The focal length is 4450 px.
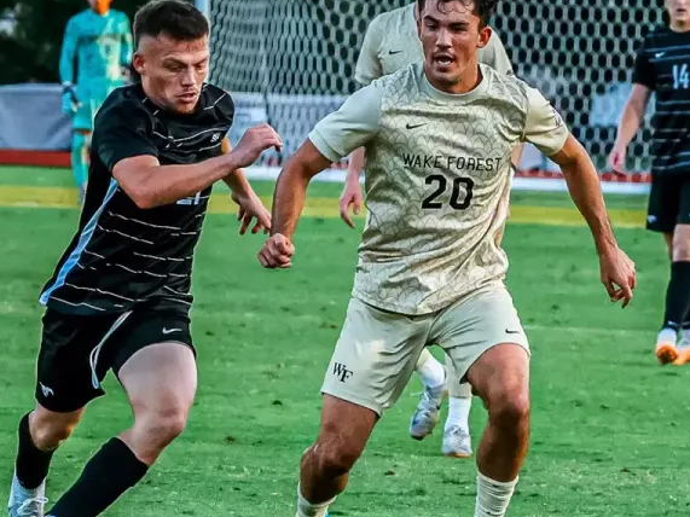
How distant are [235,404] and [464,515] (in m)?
5.42

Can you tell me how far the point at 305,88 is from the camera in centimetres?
5265

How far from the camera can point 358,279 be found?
1338 centimetres

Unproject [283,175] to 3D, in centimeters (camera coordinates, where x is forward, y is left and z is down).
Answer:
(1273, 18, -24)

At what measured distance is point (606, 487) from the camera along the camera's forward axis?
16.6 metres

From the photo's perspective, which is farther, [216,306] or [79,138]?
[79,138]

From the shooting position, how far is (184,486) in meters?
16.3

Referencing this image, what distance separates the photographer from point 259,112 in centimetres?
5044

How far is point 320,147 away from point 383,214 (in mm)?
402

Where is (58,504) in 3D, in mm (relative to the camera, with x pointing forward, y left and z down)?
(12709, 817, 701)

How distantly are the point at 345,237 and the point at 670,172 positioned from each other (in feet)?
50.8

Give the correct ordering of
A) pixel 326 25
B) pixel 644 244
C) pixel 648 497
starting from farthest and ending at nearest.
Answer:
pixel 326 25
pixel 644 244
pixel 648 497

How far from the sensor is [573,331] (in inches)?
1072

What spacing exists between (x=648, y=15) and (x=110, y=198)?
4309 centimetres

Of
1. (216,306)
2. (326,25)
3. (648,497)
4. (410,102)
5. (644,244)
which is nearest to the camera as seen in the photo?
(410,102)

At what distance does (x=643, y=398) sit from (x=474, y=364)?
8.69 m

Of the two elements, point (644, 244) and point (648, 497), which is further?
point (644, 244)

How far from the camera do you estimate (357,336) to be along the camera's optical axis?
13102 millimetres

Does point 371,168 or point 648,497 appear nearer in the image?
point 371,168

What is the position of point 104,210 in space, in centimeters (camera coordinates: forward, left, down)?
(1328, 72, -14)

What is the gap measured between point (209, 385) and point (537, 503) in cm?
605

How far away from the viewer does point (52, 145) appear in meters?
74.0

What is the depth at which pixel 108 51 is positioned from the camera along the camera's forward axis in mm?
42381
